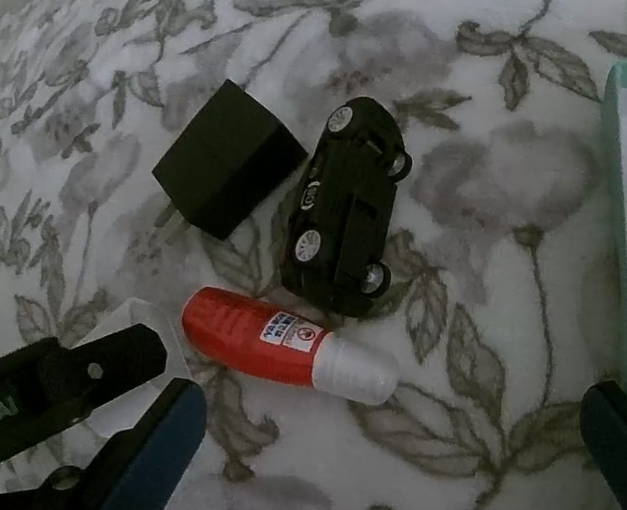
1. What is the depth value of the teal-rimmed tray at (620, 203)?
~4.2 inches
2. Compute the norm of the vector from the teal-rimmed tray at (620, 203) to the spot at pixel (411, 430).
~3.8 inches
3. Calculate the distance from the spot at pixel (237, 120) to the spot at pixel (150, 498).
~5.3 inches
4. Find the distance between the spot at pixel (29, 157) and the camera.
~10.9 inches
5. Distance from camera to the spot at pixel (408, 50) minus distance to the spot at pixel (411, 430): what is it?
~1.7 inches
